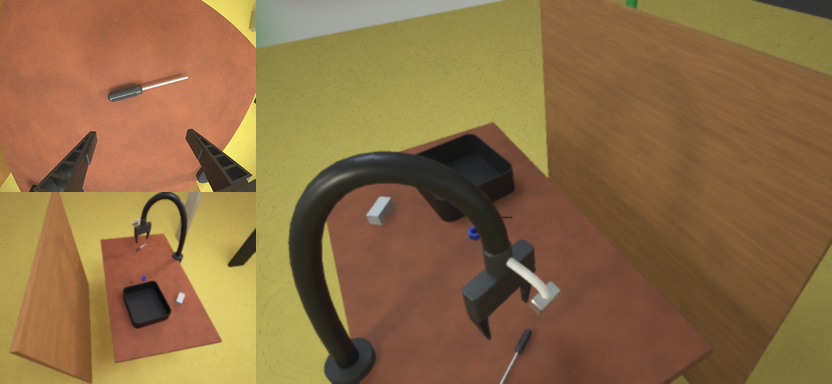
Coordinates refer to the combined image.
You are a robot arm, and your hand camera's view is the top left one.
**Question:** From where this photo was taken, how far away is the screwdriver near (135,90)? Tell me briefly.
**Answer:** Estimated at 19.1 cm.

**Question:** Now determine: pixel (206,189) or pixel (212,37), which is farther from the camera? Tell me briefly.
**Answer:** I think pixel (206,189).

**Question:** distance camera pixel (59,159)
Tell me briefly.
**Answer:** About 25.7 cm from the camera.

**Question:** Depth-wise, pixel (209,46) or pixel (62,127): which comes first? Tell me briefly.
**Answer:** That's pixel (209,46).

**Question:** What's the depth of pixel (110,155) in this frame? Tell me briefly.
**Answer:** About 25.1 cm.

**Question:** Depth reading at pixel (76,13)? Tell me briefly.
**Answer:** That's 16.3 cm.

